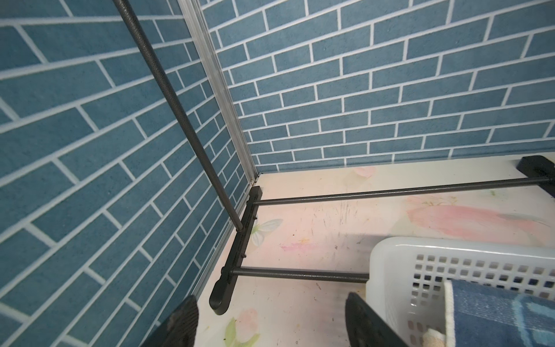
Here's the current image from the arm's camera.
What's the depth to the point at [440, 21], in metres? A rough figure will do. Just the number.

0.35

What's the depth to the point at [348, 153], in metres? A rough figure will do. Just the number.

0.53

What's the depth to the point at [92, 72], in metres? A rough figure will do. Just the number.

0.29

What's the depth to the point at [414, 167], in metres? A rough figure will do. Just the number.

0.46

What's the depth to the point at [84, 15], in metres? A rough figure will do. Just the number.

0.28

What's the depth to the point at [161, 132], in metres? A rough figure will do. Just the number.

0.39

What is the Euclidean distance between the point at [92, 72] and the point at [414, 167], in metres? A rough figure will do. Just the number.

0.64

